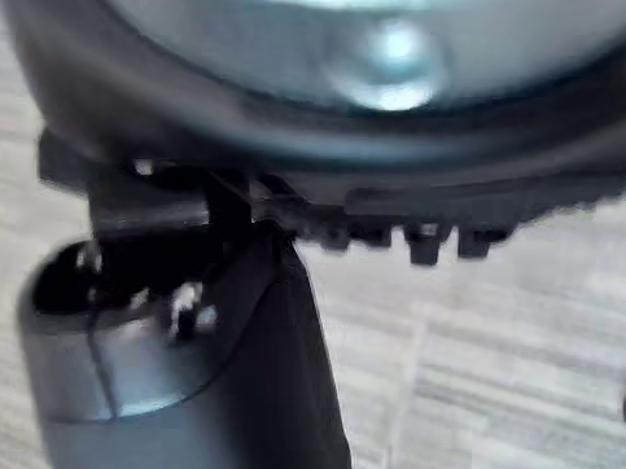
Work out how far the point at (x=246, y=435) is from the camera's viewpoint.
A) 0.05 meters
B) 0.02 meters

A) 0.05 meters

Estimate how far from the lens the point at (x=150, y=320) is.
A) 0.04 meters
B) 0.08 meters

A) 0.04 meters

How far would I have to move to get from the point at (x=424, y=312) to the point at (x=246, y=435) in a straight line?
A) 2.34 meters
B) 0.28 meters
C) 1.16 meters
D) 0.57 meters

D) 0.57 meters

For the point at (x=386, y=388) and the point at (x=616, y=75), how much farther from the camera is the first?
A) 0.80 meters
B) 0.52 meters
C) 0.34 meters
D) 1.22 meters

B) 0.52 meters

Looking at this photo, would you say the point at (x=602, y=232) is nearer to the camera than the point at (x=305, y=393)?
A) Yes
B) No

B) No

Less than 0.3 meters between the lens and the point at (x=424, y=312)?
A) No
B) Yes

A) No

What's the spatial distance between the point at (x=150, y=320) and the point at (x=305, y=393)?
A) 0.03 meters
B) 0.02 meters

A) 0.03 meters

